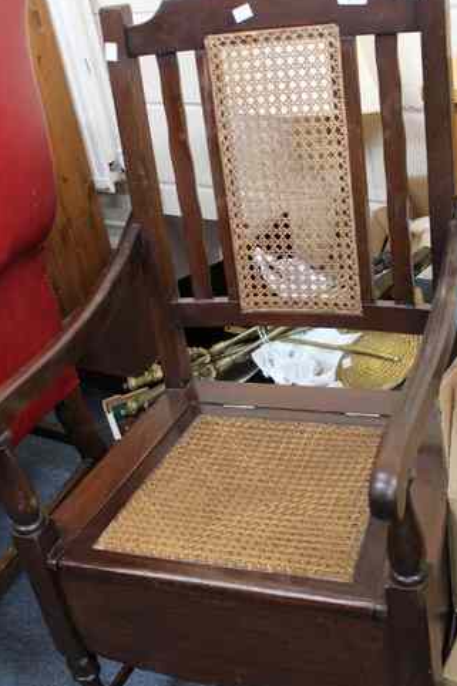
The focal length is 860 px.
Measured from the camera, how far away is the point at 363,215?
47.0 inches

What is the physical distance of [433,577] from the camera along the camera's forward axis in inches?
38.7

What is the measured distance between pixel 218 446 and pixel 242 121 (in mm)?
462

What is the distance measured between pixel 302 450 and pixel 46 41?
1.24 metres

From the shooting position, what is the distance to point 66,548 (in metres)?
1.12

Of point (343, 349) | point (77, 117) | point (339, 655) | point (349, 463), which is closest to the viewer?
point (339, 655)

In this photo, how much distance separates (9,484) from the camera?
106 cm

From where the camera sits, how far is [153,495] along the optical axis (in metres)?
1.19

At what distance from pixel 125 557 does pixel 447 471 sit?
41 centimetres

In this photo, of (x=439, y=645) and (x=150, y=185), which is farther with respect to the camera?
(x=150, y=185)

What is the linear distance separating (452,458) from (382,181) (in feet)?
3.04

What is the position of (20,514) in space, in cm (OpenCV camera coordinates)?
(-26, 21, 108)

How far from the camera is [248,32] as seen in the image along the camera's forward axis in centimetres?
115

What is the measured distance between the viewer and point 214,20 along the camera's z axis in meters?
1.15

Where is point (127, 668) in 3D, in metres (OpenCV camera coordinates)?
(-0.16, 0.51, 1.33)

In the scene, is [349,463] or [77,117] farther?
[77,117]

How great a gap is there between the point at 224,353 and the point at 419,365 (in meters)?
0.92

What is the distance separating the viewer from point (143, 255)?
1.30m

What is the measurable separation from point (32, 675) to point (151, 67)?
1.31 metres

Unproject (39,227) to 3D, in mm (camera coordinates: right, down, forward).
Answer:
(-329, -201, 1514)

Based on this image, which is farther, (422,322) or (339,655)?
(422,322)

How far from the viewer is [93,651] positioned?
1.18 m

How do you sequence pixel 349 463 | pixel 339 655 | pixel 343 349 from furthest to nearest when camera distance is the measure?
pixel 343 349
pixel 349 463
pixel 339 655
